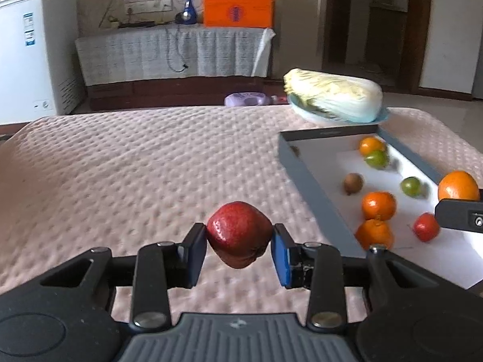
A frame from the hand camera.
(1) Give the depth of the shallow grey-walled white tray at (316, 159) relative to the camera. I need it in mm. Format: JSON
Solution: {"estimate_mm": 420}
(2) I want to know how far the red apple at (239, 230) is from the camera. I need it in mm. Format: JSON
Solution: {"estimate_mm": 139}
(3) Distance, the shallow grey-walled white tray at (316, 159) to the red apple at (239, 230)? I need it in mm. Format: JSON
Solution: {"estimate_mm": 304}
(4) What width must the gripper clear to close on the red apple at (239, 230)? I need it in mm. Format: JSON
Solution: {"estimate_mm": 30}
